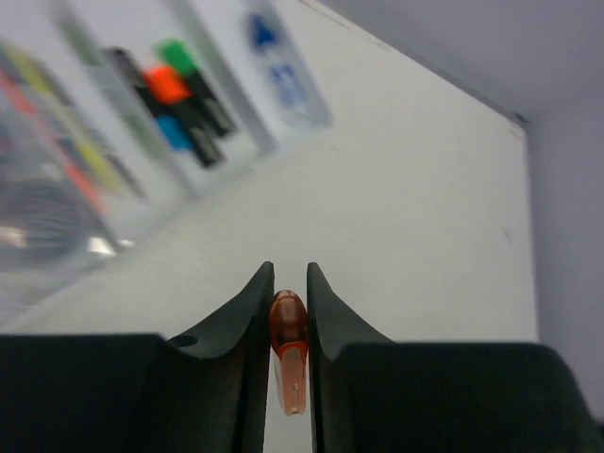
Q1. Which is the more distant of the point at 300,256 and the point at 149,290? Tell me briefly.
A1. The point at 300,256 lies farther out.

Q2. Give an estimate of the distance between the point at 344,24 and the point at 75,301. [cm] Tell me briefly.
A2. Around 47.5 cm.

Q3. Is the point at 75,301 or is the point at 344,24 the farther one from the camera? Tell me briefly.
A3. My answer is the point at 344,24.

Q4. distance the point at 314,25 and the point at 280,22
[cm] Tell me briefly.
A4. roughly 5.9 cm

Q5. Where along the depth axis is the point at 314,25, counting from the camera? [cm] Tell me briefly.
A5. Looks like 48.2 cm.

Q6. For this image, determine the depth of the point at 280,22. [cm] Tell me briefly.
A6. 44.4 cm from the camera.

Q7. What's the camera depth reading for the point at 578,312? [cm] Tell me briefly.
A7. I'd say 72.9 cm.

